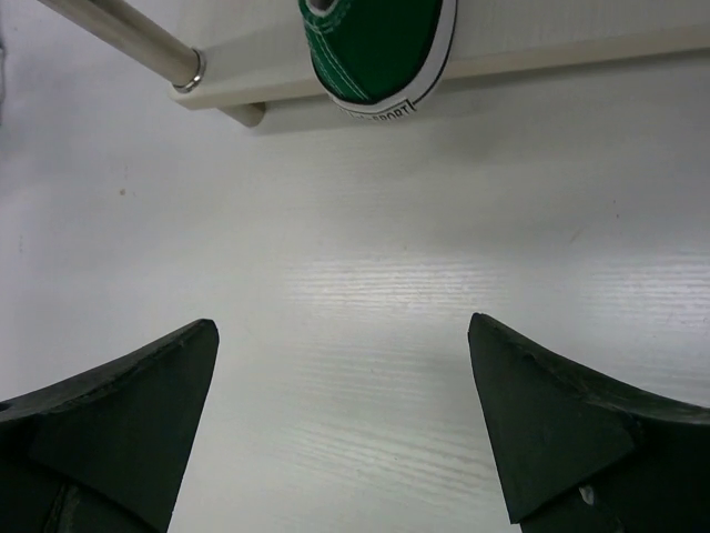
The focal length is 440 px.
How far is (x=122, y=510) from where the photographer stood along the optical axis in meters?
0.089

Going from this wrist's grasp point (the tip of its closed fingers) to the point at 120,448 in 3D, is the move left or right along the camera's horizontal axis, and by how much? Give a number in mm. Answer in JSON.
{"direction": "left", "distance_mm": 43}

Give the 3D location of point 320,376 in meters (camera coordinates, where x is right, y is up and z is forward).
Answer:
(-0.025, -0.071, 0.290)

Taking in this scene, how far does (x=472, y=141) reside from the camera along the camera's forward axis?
266 millimetres

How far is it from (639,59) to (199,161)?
1.034 feet

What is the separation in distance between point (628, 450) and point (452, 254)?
204mm

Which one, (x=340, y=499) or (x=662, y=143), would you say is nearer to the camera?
(x=662, y=143)

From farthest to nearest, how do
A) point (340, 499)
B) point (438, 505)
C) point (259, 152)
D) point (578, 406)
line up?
point (259, 152) → point (340, 499) → point (438, 505) → point (578, 406)

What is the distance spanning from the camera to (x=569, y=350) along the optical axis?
22.8 cm

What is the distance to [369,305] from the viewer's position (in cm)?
28.1

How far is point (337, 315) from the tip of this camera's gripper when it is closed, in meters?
0.142

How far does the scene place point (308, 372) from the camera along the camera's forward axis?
295 mm

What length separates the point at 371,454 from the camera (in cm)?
26.8

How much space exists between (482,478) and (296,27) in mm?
276

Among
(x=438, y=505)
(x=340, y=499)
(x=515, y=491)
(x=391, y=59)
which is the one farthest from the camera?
(x=340, y=499)

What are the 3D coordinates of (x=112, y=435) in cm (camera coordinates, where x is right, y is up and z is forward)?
(-4.8, -3.3, 8.6)

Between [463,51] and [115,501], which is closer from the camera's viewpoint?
[115,501]

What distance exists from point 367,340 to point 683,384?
165 mm

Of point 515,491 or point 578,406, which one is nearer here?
point 578,406

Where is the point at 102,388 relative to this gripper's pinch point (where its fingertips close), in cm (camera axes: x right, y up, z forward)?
(-4.6, -0.4, -6.3)

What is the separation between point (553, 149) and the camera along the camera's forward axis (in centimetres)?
24.5

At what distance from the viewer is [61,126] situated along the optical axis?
46.5cm

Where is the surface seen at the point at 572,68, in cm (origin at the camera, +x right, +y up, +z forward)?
(12.2, 11.4, 24.5)

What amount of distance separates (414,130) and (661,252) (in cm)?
15.6

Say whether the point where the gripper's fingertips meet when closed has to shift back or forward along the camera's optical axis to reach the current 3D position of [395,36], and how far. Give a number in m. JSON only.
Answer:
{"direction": "forward", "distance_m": 0.025}

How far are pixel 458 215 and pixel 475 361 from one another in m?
0.137

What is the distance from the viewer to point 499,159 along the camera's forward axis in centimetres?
25.7
